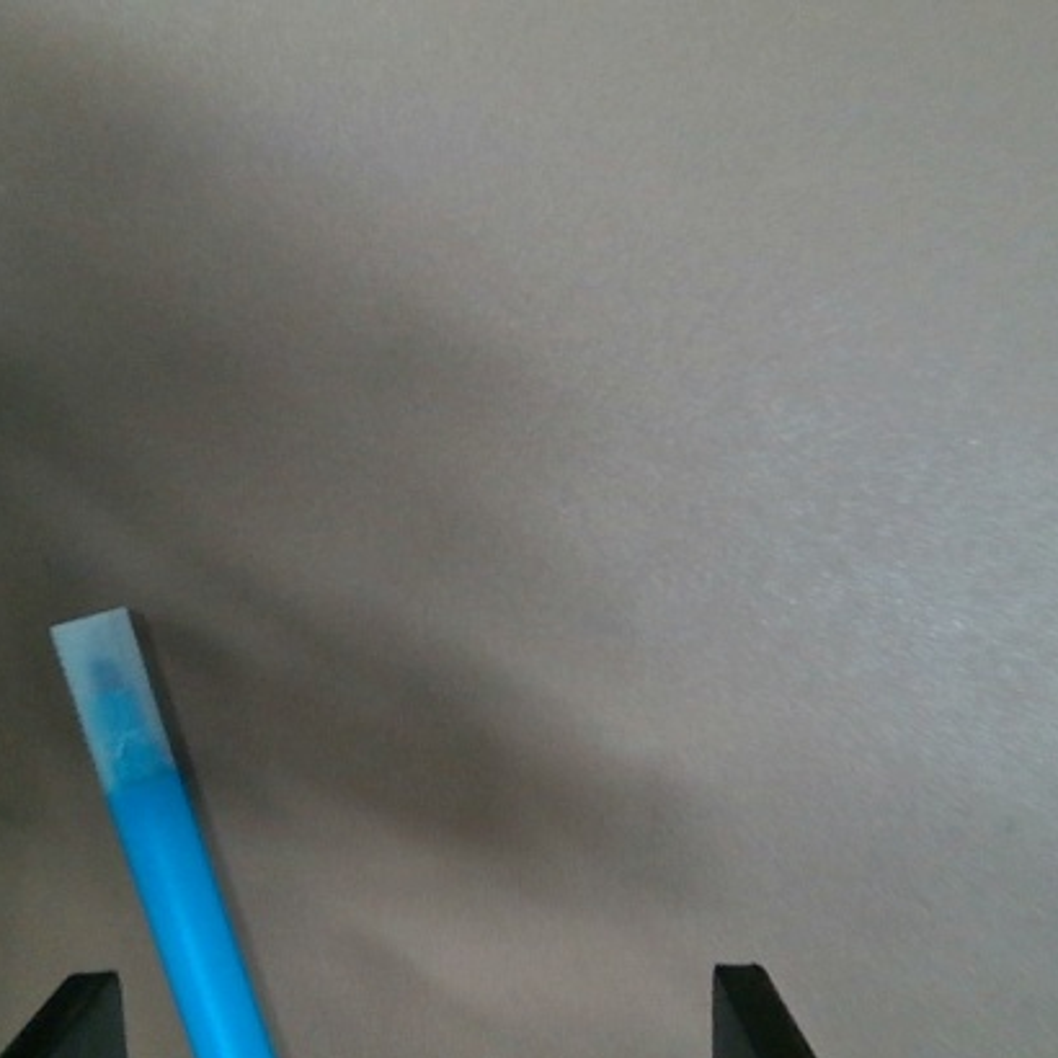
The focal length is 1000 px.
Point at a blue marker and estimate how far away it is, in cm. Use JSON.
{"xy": [181, 912], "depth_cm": 20.0}
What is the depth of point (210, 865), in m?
0.205
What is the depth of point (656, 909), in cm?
20.6
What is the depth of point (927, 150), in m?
0.182
